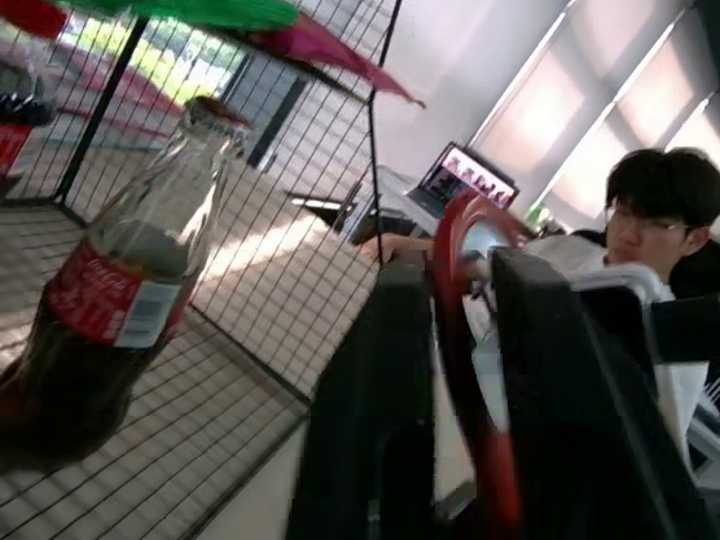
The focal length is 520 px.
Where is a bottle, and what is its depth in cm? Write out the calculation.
Position in the image: (113, 303)
Opposite edges: (72, 255), (178, 319)
Size in the image = sqrt((178 - 72)^2 + (319 - 255)^2) = 124 px
Physical size ≈ 4.9 cm
Depth = focal length * physical size / size in the image = 520 * 4.9 / 124 = 20.5 cm
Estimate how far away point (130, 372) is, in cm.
22.6
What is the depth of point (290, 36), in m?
0.19
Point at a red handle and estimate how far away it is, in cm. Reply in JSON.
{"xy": [490, 446], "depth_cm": 8.3}
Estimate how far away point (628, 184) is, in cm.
89.0
